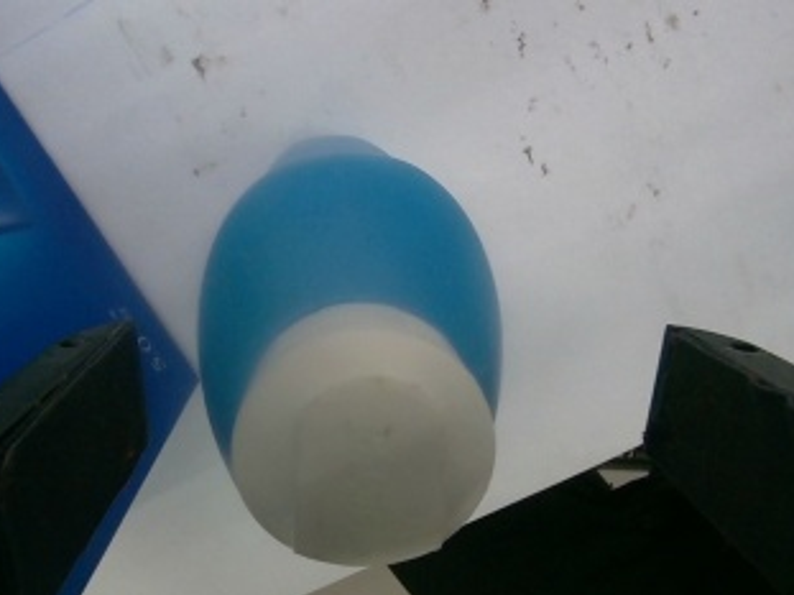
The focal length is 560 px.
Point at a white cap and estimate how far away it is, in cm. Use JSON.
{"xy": [363, 440], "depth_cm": 5.6}
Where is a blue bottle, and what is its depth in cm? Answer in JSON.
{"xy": [353, 320], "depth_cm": 6.6}
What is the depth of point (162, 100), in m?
0.223
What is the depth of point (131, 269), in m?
0.242
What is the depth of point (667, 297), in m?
0.256
